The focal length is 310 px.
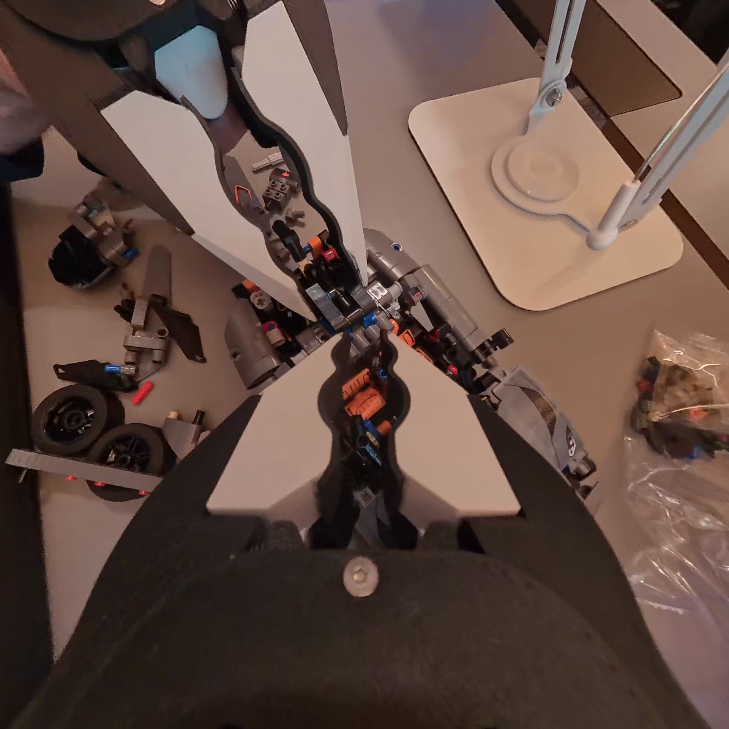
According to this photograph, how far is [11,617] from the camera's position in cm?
15.2

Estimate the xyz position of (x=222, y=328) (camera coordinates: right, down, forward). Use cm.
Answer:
(-10.0, -2.6, 21.6)

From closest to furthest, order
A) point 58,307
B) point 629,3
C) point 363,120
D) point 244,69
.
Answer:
1. point 244,69
2. point 58,307
3. point 363,120
4. point 629,3

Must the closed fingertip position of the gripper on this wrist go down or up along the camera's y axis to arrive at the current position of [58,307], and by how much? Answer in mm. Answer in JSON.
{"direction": "up", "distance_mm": 25}

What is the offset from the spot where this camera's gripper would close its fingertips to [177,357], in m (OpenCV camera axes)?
(-0.128, 0.010, 0.056)

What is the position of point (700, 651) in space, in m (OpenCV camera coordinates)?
(0.188, 0.160, 0.171)

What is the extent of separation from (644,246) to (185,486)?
0.344 m

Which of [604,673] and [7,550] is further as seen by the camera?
[7,550]

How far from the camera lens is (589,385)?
215mm

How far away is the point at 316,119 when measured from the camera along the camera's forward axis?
11.7cm

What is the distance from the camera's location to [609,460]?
7.88 inches

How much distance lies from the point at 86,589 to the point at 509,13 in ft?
2.069

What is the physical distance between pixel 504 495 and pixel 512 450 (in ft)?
0.047

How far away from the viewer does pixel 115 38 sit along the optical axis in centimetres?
9.0

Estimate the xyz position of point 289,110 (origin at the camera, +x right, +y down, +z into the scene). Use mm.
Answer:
(-28, -94, 113)

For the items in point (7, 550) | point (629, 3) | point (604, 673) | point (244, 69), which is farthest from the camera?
point (629, 3)

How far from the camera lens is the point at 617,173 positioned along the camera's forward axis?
0.268m

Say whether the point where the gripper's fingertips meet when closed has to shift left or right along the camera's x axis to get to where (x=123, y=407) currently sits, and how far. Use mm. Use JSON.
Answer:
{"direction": "left", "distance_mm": 155}

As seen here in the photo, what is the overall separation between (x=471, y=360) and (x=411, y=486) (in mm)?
110

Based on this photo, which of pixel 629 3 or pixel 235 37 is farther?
pixel 629 3

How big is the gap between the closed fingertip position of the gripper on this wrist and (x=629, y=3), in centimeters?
53.9

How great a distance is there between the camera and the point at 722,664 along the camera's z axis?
16.9cm

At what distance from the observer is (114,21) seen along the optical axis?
0.287 ft

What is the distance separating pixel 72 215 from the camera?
214 mm

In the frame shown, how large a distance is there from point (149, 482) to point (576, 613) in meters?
0.191

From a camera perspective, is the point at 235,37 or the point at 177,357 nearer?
the point at 235,37
